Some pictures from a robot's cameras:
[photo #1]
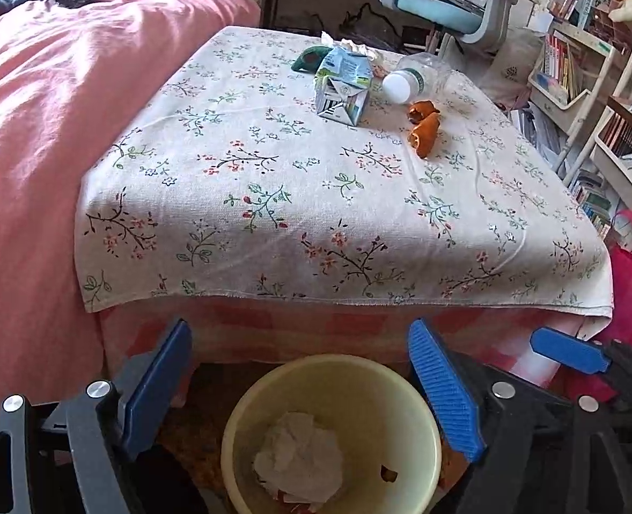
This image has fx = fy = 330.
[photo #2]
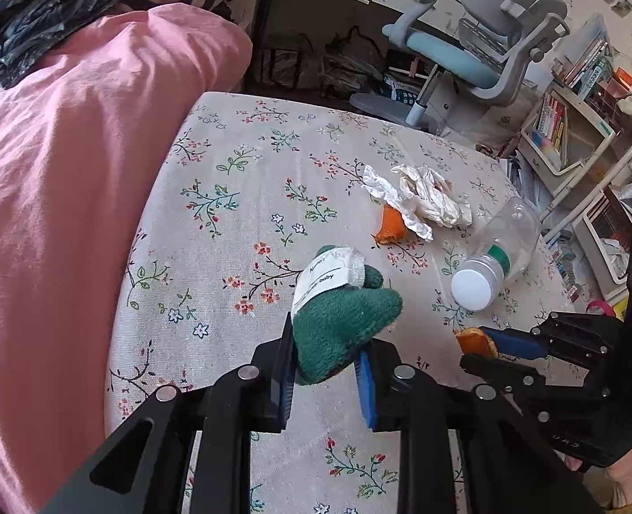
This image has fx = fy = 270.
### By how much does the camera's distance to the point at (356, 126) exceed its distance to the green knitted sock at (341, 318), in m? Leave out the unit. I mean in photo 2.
0.225

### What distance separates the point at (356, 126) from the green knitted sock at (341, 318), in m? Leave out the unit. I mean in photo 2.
0.293

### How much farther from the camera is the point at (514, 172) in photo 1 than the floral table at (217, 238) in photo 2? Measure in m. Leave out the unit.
0.144

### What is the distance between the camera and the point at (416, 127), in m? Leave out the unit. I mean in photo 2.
0.883

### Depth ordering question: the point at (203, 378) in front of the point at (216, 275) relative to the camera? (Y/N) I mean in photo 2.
Y

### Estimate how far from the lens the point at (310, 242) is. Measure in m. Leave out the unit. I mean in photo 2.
0.201

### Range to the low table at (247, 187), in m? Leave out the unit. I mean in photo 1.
0.212

